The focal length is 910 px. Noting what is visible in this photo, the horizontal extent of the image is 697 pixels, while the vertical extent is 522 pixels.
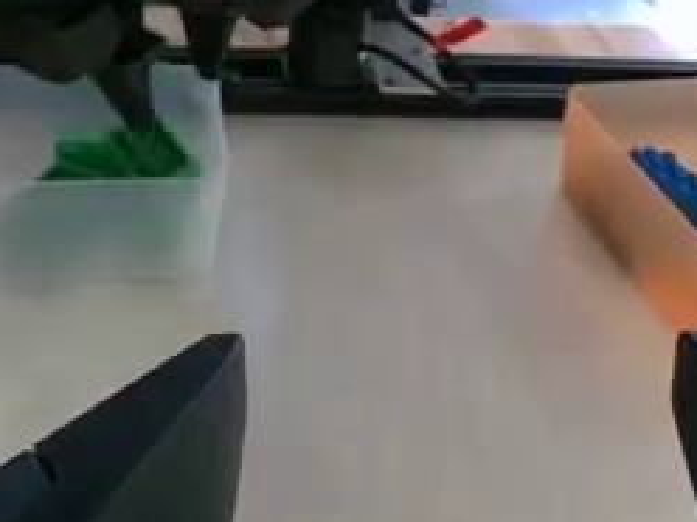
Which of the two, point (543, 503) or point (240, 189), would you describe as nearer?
point (543, 503)

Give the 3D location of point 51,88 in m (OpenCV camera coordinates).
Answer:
(-0.174, -0.102, 0.542)

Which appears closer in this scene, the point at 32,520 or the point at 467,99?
the point at 32,520

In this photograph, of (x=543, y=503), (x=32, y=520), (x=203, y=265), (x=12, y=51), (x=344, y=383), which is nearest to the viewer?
(x=32, y=520)

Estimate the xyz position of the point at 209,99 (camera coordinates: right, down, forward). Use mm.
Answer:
(-81, -95, 536)

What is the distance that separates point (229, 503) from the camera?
99 millimetres

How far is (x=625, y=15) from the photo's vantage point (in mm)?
2889

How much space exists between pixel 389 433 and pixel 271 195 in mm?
203

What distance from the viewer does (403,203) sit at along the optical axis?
22.47 inches

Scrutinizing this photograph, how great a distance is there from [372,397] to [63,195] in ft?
0.58

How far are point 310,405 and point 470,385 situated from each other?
7.9cm

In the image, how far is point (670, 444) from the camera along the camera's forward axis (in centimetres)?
42.2

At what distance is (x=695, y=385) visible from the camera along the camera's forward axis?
99mm

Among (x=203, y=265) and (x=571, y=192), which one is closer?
(x=203, y=265)

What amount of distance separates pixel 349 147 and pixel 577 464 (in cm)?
28.9

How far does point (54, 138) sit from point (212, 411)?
494mm

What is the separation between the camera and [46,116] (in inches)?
21.50

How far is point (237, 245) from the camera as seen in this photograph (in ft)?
1.72

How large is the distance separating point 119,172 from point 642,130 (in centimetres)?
33.2

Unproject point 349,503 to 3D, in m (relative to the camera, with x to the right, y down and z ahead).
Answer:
(0.001, 0.101, 0.385)

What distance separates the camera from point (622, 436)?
42.5cm

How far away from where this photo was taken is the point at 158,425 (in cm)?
8.1

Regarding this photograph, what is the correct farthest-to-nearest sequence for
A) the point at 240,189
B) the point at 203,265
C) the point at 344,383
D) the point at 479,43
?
1. the point at 479,43
2. the point at 240,189
3. the point at 203,265
4. the point at 344,383
